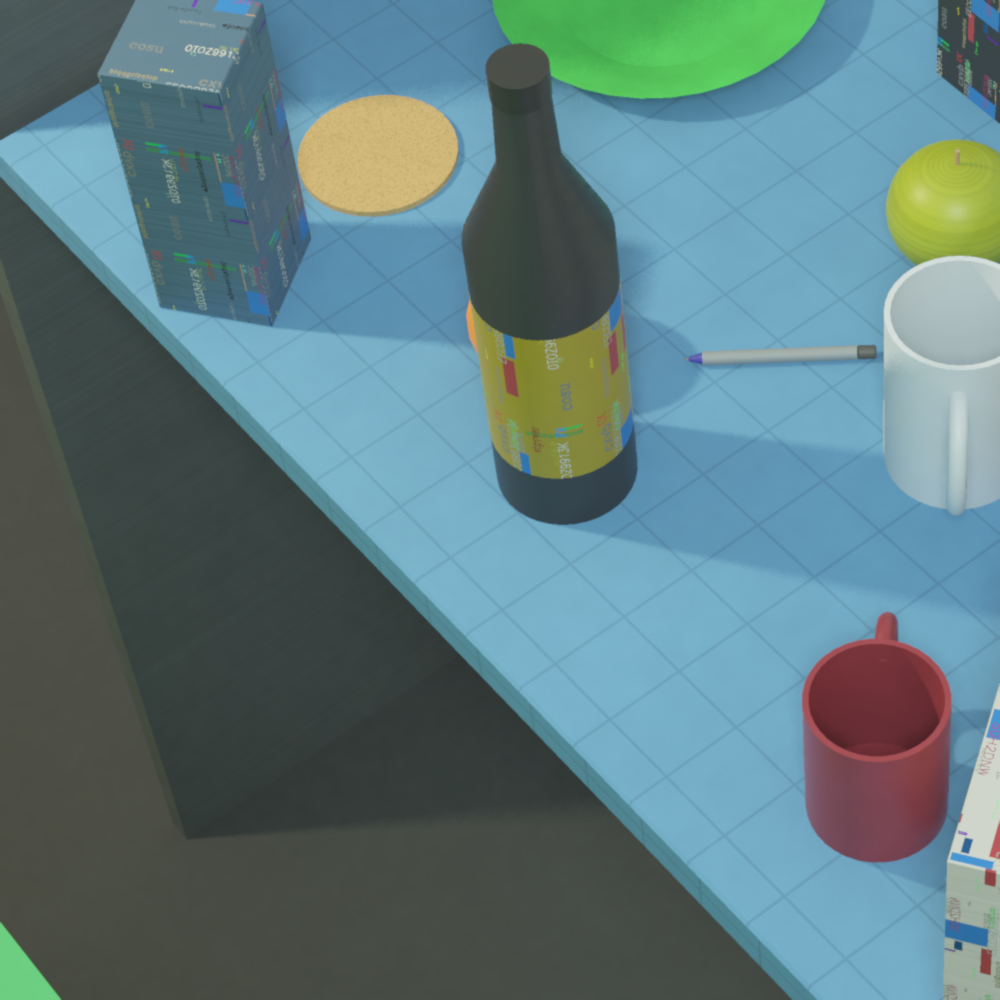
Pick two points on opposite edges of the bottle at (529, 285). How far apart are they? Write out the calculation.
Physical size ≈ 7.4 cm
Edge pixels: (469, 294), (619, 272)
Size in pixels = √((619 − 469)² + (294 − 272)²) = 152 px
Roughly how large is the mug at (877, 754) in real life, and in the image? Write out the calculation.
Physical size ≈ 11.5 cm
Edge pixels: (877, 624), (877, 862)
Size in pixels = 862 − 624 = 238 px
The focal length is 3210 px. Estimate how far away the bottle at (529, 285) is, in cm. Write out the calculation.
Depth = focal length × physical size ÷ size in pixels = 3210 × 7.4 ÷ 152 = 156.3 cm
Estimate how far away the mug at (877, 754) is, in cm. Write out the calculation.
Depth = focal length × physical size ÷ size in pixels = 3210 × 11.5 ÷ 238 = 155.1 cm
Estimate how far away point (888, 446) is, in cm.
168.4
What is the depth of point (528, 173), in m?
1.521
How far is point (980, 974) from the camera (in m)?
1.374
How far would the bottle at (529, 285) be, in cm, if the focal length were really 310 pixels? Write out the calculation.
Depth = focal length × physical size ÷ size in pixels = 310 × 7.4 ÷ 152 = 15.1 cm
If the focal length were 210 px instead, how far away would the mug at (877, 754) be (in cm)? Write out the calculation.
Depth = focal length × physical size ÷ size in pixels = 210 × 11.5 ÷ 238 = 10.1 cm
